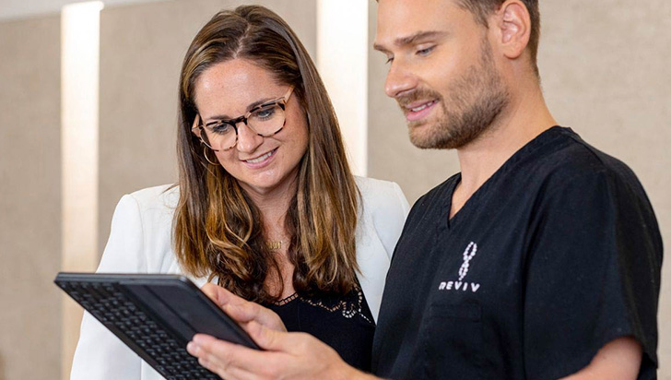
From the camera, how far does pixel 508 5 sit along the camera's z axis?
3.98ft

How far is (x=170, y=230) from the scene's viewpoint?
172 centimetres

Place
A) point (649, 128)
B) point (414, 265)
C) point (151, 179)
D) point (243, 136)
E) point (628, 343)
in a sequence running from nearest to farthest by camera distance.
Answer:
point (628, 343) < point (414, 265) < point (243, 136) < point (649, 128) < point (151, 179)

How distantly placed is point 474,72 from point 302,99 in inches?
22.8

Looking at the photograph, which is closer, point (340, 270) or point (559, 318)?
point (559, 318)

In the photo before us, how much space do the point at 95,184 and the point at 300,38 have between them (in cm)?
107

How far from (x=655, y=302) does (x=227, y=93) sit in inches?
30.7

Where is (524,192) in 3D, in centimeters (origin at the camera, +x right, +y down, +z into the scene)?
(20, 0, 116)

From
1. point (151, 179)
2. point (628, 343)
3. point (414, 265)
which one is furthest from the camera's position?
point (151, 179)

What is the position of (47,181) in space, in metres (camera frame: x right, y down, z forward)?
(-1.08, -0.03, 4.01)

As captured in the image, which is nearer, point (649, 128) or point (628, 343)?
point (628, 343)

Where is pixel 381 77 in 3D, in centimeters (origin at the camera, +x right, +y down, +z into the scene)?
(13, -32, 314)

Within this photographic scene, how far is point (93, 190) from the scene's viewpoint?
3.94m

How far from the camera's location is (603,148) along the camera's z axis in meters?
2.71

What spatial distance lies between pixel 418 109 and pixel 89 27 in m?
2.94

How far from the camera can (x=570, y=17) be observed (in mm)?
2782

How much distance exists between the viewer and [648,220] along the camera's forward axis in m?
1.13

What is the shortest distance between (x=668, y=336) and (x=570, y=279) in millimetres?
1670

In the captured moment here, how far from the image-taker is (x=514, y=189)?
3.87 ft

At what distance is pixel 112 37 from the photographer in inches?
150

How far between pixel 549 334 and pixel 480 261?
0.12 meters

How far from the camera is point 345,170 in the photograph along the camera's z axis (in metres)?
1.77
